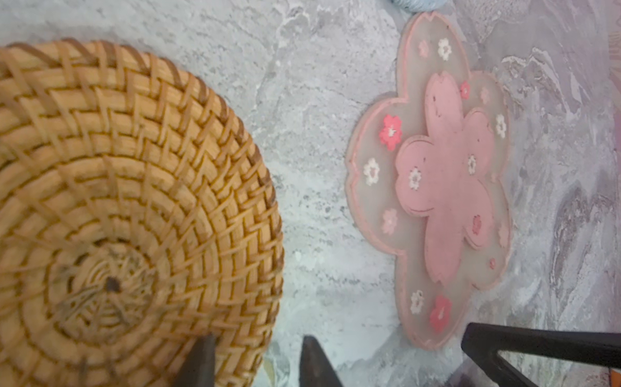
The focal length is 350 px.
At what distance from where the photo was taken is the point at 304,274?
13.2cm

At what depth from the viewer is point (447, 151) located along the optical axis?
0.20 meters

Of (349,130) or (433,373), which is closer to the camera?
(349,130)

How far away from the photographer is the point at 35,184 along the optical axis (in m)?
0.07

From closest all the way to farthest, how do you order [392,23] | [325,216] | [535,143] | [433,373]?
[325,216]
[392,23]
[433,373]
[535,143]

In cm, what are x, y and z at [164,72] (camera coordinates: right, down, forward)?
(-3.9, -3.0, 8.5)

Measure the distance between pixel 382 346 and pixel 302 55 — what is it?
0.12 meters

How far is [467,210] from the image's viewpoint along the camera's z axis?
0.21 metres

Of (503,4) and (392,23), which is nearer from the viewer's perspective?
(392,23)

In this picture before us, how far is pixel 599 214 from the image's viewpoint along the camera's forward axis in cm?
41.3

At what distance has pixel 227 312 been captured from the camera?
0.344 ft

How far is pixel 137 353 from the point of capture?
0.09 m

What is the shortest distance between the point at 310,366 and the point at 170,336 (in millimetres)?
38

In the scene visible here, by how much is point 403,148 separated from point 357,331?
77 mm

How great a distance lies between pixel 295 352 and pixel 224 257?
48 mm

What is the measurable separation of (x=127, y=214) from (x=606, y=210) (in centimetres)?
49.5

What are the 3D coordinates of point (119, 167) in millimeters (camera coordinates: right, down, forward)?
(-47, -6, 80)

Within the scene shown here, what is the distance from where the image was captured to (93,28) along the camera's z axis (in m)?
0.08

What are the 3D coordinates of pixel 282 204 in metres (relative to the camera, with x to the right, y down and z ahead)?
(-0.011, 0.003, 0.123)

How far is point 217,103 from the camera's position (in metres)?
0.10

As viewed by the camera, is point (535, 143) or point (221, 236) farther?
point (535, 143)

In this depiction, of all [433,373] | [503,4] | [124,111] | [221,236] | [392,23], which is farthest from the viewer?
[503,4]

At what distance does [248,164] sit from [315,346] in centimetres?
5.0
